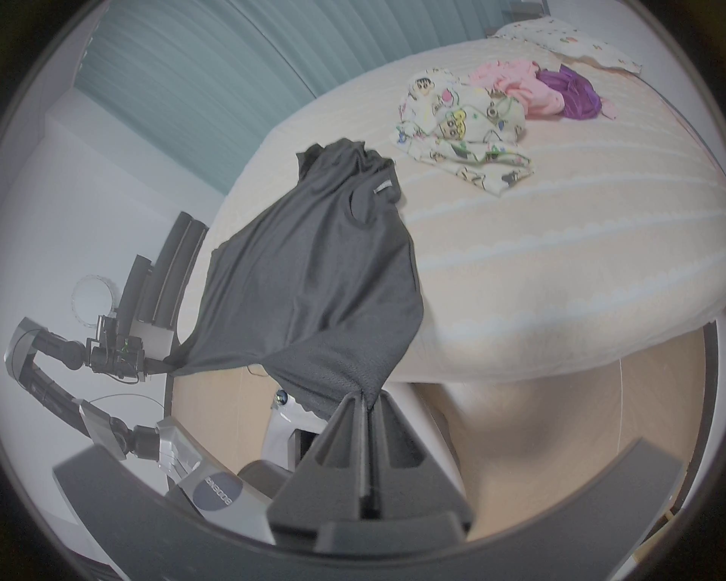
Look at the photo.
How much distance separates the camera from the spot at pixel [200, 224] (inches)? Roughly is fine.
Approx. 69 in
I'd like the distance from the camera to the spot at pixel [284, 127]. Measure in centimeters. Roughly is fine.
Approx. 90 cm
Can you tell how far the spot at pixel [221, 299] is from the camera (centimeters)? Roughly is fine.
Approx. 41 cm
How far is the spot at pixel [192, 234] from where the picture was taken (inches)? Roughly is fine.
Approx. 65 in
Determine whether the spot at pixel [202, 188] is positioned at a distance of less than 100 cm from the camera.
No
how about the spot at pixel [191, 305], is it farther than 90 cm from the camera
No
